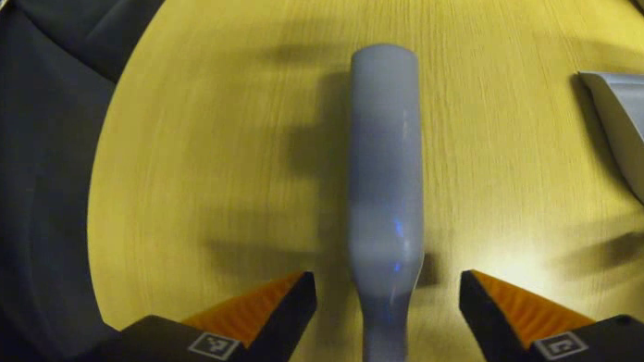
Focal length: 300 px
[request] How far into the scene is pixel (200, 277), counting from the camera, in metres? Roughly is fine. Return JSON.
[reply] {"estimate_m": 0.17}
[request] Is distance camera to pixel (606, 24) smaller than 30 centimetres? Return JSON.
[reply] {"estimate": true}
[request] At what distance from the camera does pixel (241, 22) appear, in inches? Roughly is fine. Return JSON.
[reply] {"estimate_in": 7}
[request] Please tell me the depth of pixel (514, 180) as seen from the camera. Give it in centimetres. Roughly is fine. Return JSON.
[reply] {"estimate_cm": 13}
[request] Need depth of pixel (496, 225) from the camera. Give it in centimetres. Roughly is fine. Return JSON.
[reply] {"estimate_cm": 13}
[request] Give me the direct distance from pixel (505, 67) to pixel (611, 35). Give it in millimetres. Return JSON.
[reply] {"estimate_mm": 130}
